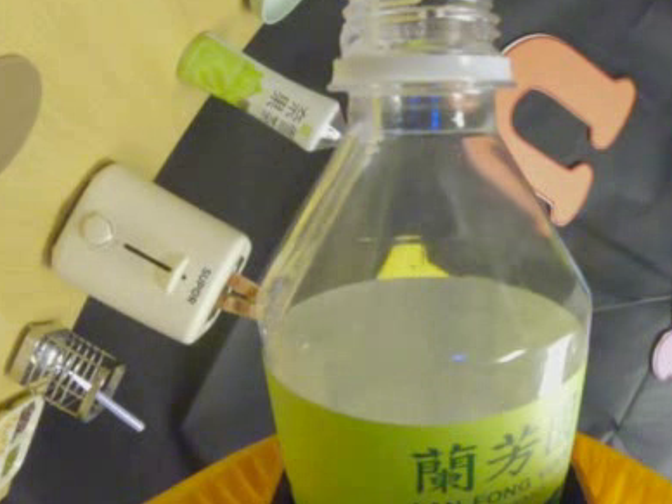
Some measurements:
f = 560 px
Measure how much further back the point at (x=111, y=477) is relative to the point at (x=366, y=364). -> Around 27.3 in.
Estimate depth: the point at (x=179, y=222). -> Around 21.4 in.
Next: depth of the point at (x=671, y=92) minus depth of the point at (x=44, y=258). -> Around 12.2 in.
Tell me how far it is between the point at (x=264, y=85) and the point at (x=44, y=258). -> Around 13.8 in.
